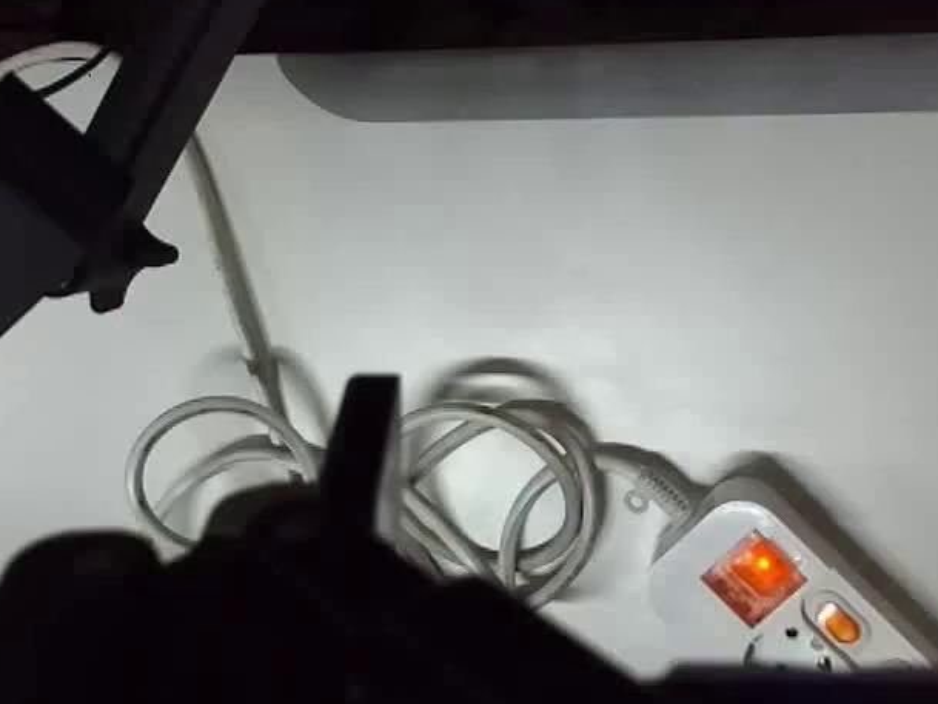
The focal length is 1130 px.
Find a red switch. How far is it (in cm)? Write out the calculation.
Pixel: (753, 575)
Edges: (725, 606), (784, 550)
Apparent size = sqrt((784 - 725)^2 + (606 - 550)^2) = 81 px
Real size: about 3.8 cm
Depth = focal length * real size / apparent size = 1130 * 3.8 / 81 = 53.0 cm
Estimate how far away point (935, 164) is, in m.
0.50
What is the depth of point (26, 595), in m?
0.10
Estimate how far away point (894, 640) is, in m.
0.50
